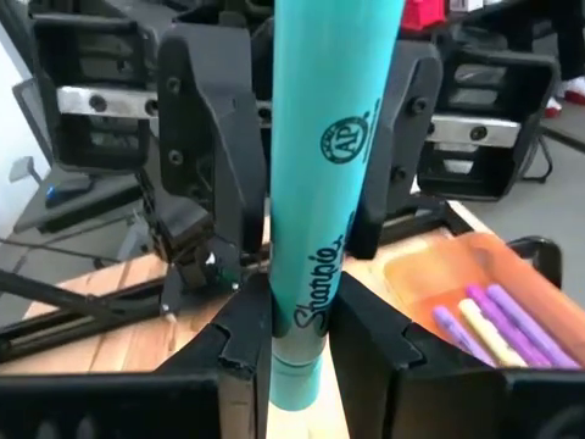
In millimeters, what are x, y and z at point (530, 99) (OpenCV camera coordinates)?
(87, -44, 150)

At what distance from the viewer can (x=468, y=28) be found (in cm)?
269.9

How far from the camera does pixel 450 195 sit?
16.8 cm

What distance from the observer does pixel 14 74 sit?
2972 millimetres

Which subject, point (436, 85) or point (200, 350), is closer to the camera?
point (200, 350)

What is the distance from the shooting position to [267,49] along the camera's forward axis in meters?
0.147

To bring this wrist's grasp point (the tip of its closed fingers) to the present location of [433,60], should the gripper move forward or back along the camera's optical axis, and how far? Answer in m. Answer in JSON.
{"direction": "forward", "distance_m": 0.023}

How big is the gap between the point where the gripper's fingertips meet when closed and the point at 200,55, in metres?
0.077

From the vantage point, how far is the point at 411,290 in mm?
476

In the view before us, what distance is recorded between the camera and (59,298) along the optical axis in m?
0.546

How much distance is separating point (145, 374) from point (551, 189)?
7.264ft

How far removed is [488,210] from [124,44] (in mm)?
1993

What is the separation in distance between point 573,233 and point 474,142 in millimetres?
1806

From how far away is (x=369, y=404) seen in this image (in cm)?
7.1

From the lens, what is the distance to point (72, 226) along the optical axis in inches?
37.03

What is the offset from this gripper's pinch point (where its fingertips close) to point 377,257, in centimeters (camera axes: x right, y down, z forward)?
(11.5, 3.5, 45.7)

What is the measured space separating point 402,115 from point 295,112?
0.086m

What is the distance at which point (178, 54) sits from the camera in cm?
12.2

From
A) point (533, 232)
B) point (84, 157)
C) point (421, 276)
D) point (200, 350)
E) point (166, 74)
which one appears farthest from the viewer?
point (533, 232)

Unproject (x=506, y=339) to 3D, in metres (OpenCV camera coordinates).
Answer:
(0.207, 0.117, 0.397)

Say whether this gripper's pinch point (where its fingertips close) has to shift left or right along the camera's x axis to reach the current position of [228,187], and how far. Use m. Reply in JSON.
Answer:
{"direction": "left", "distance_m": 0.018}

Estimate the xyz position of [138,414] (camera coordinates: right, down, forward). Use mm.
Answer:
(-14, 18, 35)

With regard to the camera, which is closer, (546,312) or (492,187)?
(492,187)

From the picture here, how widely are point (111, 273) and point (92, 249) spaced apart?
6.568 ft

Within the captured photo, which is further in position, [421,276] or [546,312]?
[421,276]

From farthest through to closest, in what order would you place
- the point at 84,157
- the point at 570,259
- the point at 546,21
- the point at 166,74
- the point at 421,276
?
1. the point at 546,21
2. the point at 570,259
3. the point at 421,276
4. the point at 84,157
5. the point at 166,74

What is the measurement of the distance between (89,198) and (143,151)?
0.882m
